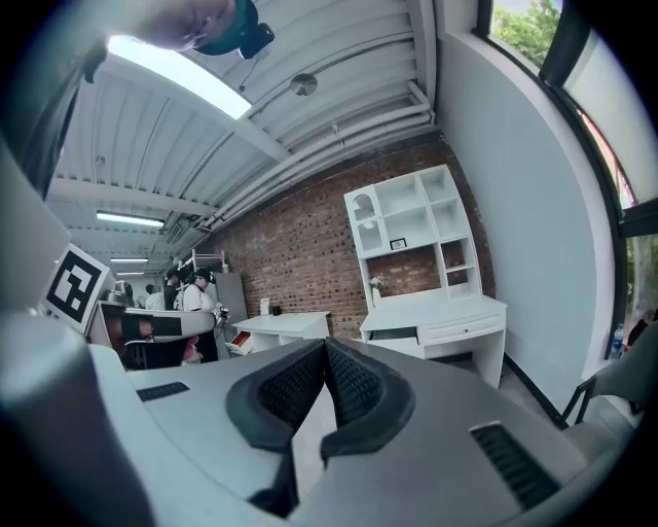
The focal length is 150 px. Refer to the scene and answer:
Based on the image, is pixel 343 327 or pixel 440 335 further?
pixel 343 327

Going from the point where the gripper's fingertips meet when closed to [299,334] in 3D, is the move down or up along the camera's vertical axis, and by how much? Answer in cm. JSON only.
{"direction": "down", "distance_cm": 61.2}

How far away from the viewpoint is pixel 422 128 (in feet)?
4.019

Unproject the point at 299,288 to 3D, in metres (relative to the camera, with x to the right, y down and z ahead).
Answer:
(-0.368, 0.375, 1.987)

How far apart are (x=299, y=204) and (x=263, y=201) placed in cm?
74.0

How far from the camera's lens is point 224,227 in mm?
2779

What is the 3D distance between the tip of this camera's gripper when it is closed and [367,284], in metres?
1.384

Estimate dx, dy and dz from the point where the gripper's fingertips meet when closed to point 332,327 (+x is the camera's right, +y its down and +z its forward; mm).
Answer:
(65, 770, 1683)

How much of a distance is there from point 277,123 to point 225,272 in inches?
87.15

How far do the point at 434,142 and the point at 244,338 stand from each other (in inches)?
130.22

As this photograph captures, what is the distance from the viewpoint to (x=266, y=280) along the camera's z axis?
2230 mm

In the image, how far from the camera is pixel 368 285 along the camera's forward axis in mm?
1452

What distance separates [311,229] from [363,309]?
3.779 ft

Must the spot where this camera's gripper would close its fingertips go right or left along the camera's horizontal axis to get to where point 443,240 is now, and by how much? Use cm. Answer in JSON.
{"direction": "right", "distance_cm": 94.2}

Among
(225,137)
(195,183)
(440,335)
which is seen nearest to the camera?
(440,335)

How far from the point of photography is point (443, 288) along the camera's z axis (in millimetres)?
1185

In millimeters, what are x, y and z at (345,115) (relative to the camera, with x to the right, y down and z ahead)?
(210, -1674, 1408)

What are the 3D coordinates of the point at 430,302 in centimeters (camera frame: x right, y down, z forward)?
(89.1, 36.6, 118.1)

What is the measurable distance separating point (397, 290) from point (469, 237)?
83.2cm

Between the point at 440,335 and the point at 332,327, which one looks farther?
the point at 332,327

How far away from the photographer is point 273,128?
1.417 meters

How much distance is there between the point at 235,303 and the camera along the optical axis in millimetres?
2215

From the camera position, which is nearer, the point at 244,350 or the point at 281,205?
the point at 244,350

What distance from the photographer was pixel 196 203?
2242 mm

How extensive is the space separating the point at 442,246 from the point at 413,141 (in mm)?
1249

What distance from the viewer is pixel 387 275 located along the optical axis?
1548 mm

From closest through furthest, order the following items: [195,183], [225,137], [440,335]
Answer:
[440,335] → [225,137] → [195,183]
